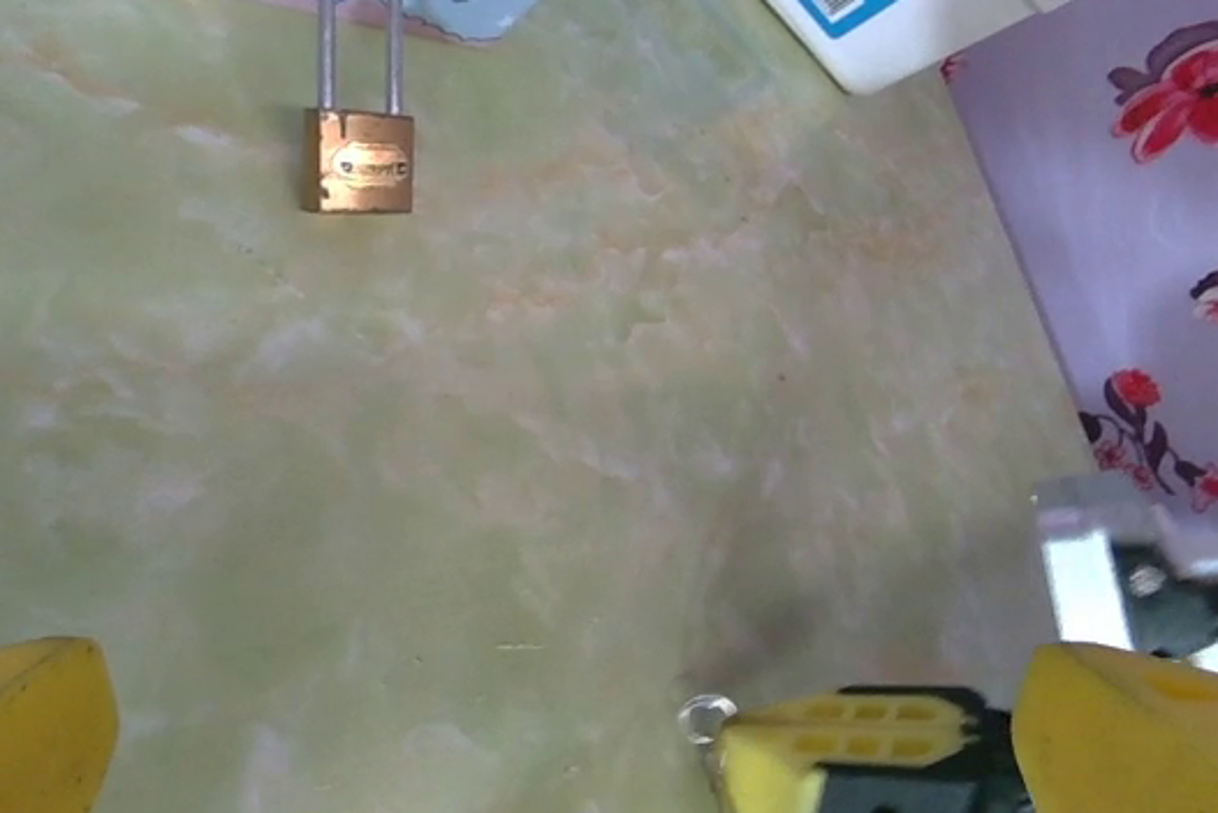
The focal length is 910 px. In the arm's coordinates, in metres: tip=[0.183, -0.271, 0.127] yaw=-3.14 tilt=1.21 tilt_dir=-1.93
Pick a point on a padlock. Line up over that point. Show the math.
Padlock: pixel (360, 160)
Where the gripper would land: (149, 739)
Error right in the image ≈ 0.011 m
Error up in the image ≈ 0.136 m
Image right, in the arm's axes = (cos(yaw), sin(yaw)) = (cos(-3.14), sin(-3.14)) = (-1.000, -0.002)
Image up, in the arm's axes = (-sin(yaw), cos(yaw)) = (0.002, -1.000)
Move = error right × image right + error up × image up = 0.011 × (-1.000, -0.002) + 0.136 × (0.002, -1.000) = (-0.011, -0.136) m
Goal = tip + move = (0.183, -0.271) + (-0.011, -0.136) = (0.172, -0.407) m
Length of the move = √((-0.011)² + (-0.136)²) = 0.136 m
Already lined up (within 0.02 m)? 0.136 ≥ 0.02, so no
